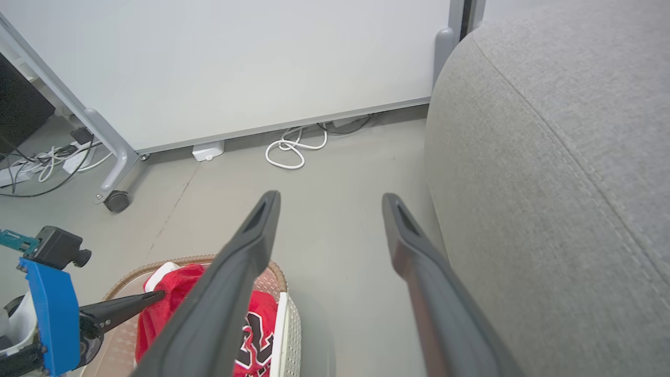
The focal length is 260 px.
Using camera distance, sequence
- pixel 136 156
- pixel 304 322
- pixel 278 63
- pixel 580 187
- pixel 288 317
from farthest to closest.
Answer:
pixel 136 156 > pixel 278 63 > pixel 304 322 > pixel 288 317 > pixel 580 187

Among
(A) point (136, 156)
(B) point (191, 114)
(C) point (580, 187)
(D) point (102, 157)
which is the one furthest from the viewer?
(D) point (102, 157)

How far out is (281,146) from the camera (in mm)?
785

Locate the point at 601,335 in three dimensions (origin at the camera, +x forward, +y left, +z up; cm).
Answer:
(11.3, -12.8, -7.0)

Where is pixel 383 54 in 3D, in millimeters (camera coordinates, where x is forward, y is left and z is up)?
(586, -118, 308)

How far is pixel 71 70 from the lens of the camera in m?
0.606

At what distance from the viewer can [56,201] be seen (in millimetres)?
849

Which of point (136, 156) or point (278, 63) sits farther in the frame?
point (136, 156)

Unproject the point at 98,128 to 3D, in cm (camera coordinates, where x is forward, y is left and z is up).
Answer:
(72.2, 68.6, 17.4)

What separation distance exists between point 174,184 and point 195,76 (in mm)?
337

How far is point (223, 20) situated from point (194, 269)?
0.504m

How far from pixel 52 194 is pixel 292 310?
1.128 meters

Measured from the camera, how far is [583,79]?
0.172 m

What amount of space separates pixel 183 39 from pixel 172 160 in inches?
17.26

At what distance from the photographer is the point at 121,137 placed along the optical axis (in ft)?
2.500

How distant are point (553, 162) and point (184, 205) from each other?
0.771 metres

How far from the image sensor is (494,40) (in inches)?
10.26

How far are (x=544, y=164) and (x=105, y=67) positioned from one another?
87.0cm

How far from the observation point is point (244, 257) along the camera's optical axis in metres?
0.075

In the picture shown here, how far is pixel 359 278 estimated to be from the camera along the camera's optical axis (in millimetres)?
469

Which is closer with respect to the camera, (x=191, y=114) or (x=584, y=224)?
(x=584, y=224)

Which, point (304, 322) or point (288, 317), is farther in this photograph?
point (304, 322)

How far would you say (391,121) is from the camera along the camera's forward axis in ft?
2.504
